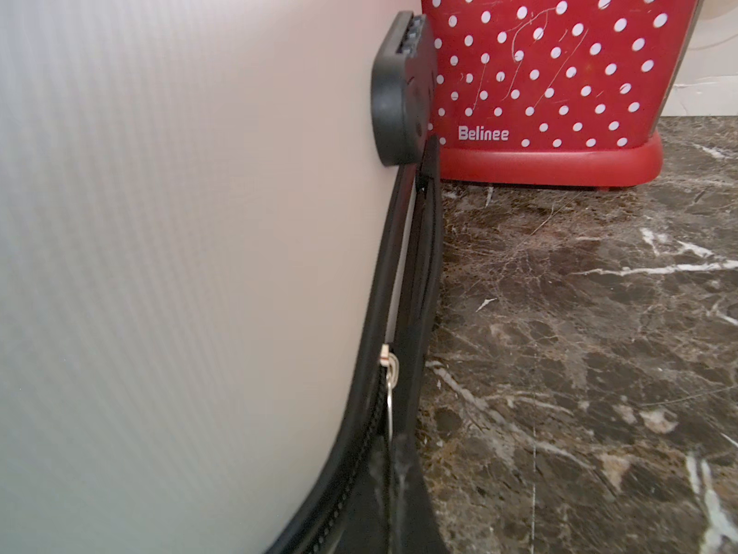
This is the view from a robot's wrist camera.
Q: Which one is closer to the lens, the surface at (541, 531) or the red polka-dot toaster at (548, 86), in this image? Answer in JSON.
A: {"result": "surface at (541, 531)"}
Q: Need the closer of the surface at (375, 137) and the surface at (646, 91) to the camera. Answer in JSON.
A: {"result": "surface at (375, 137)"}
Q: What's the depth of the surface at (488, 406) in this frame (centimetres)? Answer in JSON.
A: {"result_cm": 18.3}
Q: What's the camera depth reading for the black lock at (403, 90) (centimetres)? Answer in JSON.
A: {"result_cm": 8.8}
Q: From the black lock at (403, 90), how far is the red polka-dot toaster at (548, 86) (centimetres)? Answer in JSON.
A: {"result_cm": 19.9}
